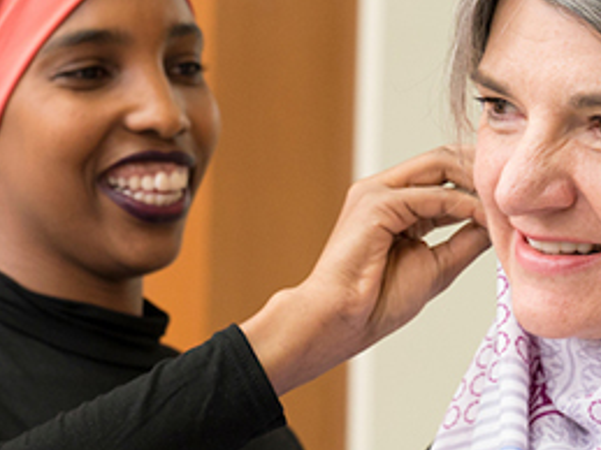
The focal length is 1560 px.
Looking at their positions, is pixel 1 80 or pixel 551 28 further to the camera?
pixel 1 80

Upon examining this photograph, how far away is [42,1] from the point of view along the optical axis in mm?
1718

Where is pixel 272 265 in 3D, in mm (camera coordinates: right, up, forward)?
(-63, -92, 3534)

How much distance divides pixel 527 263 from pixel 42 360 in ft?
2.17

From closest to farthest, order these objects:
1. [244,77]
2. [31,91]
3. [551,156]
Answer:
[551,156]
[31,91]
[244,77]

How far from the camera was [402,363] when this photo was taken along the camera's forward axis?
3441 mm

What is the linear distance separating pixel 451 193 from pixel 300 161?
214 cm

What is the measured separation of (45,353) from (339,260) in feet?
1.58

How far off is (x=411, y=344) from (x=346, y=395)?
23 centimetres

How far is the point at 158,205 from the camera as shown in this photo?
172 cm

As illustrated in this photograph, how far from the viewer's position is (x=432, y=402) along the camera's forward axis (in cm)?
347

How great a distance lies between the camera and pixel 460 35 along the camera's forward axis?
4.48 feet

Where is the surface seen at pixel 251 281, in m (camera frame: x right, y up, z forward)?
(-0.11, -0.13, 3.50)

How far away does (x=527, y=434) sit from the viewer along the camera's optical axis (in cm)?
139

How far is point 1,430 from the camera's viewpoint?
1607 mm

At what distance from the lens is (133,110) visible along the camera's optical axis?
5.57ft

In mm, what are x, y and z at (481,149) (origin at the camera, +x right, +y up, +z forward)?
(150, 62, 1293)

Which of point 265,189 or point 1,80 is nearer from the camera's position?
point 1,80

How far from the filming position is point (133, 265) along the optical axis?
174 centimetres

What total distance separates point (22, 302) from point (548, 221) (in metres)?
0.73

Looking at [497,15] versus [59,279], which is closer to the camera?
[497,15]

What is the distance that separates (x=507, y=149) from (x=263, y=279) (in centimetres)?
228

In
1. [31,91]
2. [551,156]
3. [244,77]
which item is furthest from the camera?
[244,77]
